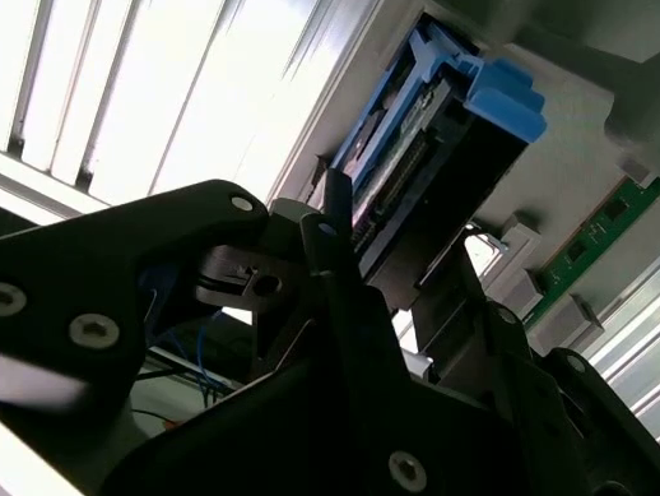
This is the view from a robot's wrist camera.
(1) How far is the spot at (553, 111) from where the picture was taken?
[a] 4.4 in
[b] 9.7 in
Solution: b
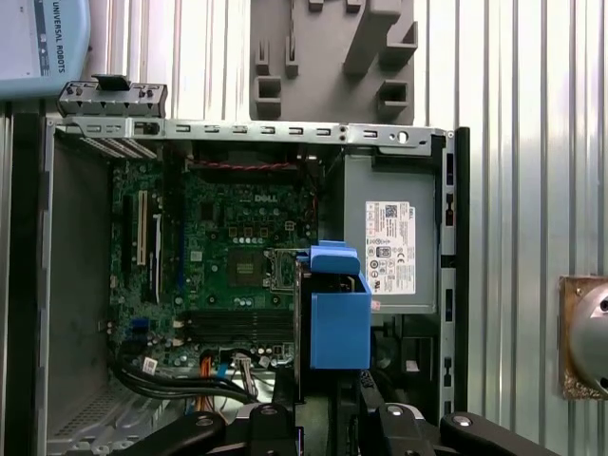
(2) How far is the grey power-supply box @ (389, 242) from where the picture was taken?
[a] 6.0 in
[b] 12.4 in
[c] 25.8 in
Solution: b
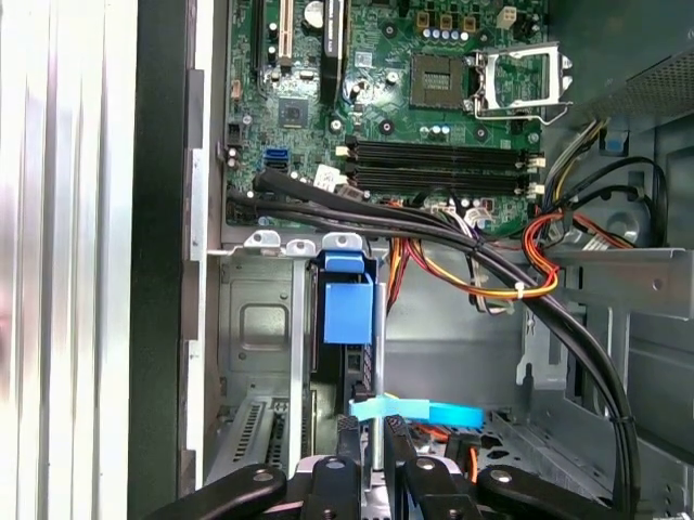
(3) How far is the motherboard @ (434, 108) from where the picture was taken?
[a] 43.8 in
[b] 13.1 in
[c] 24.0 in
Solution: b
